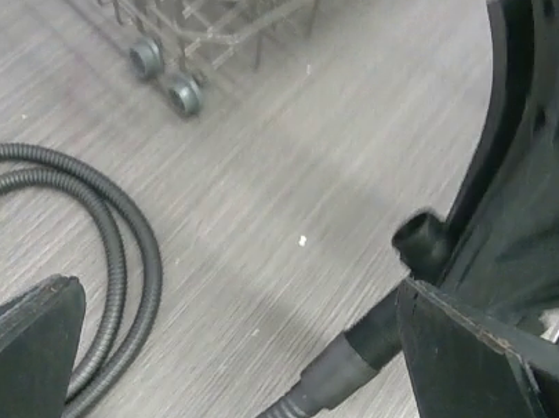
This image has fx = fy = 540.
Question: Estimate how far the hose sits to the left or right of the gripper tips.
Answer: 1.4 in right to line up with the hose.

